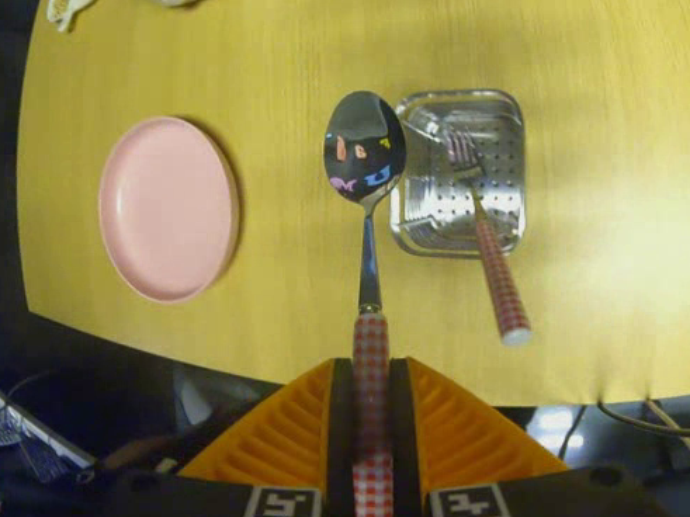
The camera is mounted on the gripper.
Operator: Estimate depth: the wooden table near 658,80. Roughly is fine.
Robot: 25 centimetres
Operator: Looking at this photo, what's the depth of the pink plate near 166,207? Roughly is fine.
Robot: 48 centimetres
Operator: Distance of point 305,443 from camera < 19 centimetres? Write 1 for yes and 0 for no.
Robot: 1
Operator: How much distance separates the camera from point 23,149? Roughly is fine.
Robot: 63 centimetres
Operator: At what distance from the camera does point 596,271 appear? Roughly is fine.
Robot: 30 centimetres
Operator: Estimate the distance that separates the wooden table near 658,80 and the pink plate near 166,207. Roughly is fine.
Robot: 49 centimetres
